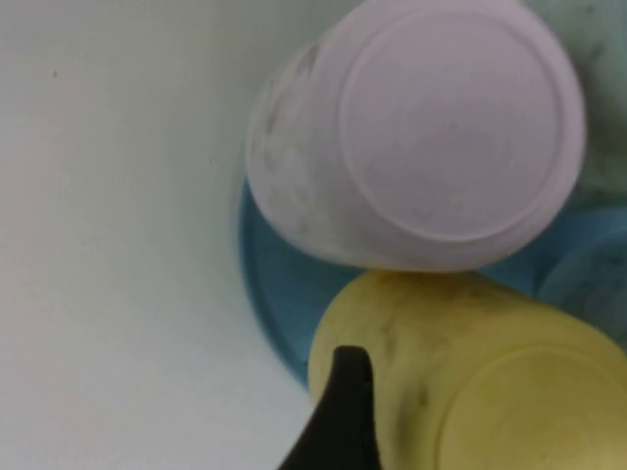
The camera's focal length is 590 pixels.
the spot at <52, 333> vs the pale cup at <431, 137> nearer: The pale cup at <431, 137>.
viewer distance to the spot at <227, 425>: 0.294 metres.
measured distance the pale cup at <431, 137> to the spot at <51, 423>: 0.246 metres.
the spot at <78, 260> observed depth: 0.287 metres.
measured depth of the spot at <51, 423>: 0.294 metres.
